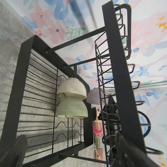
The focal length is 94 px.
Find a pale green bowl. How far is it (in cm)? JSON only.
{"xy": [71, 107], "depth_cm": 28.4}
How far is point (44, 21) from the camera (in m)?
0.319
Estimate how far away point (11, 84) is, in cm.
22.7
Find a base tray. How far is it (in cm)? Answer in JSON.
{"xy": [13, 92], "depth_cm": 19.3}
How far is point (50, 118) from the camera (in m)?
0.324
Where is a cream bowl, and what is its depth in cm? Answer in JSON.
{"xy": [72, 86], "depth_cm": 30.7}
